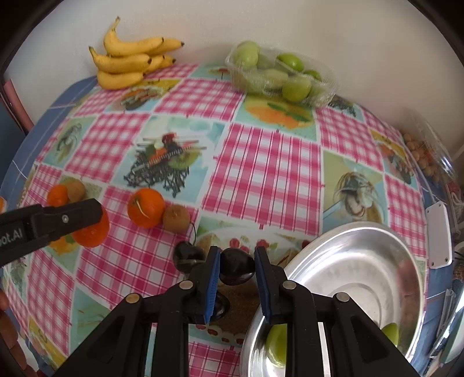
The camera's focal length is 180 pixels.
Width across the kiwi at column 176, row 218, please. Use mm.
Roughly 25 mm.
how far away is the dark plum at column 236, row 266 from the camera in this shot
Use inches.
It's roughly 4.6 in from the lens.
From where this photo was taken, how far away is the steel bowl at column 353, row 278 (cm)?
Maybe 14.9 cm.
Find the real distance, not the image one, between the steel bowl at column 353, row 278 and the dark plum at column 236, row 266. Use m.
Roughly 0.135 m.
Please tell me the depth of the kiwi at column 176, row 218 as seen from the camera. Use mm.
Close to 146 mm.
